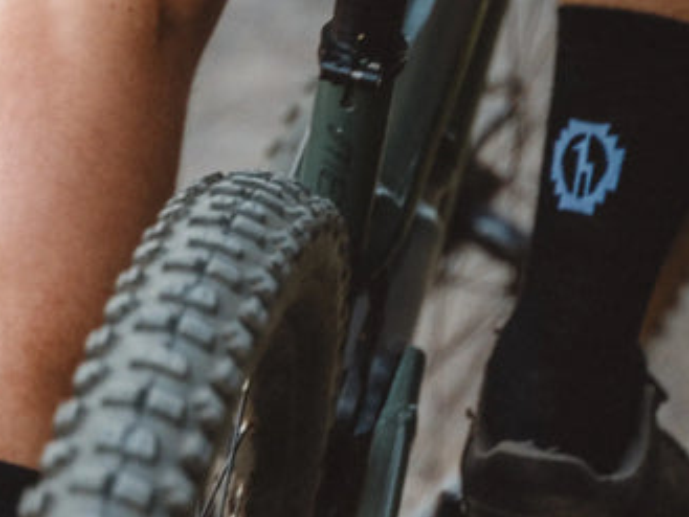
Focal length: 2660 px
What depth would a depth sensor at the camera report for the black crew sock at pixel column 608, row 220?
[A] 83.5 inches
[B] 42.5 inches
B
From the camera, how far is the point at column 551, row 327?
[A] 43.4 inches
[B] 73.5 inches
A
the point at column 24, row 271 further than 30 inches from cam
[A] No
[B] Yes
B
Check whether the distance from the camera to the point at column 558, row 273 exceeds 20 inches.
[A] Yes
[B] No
A
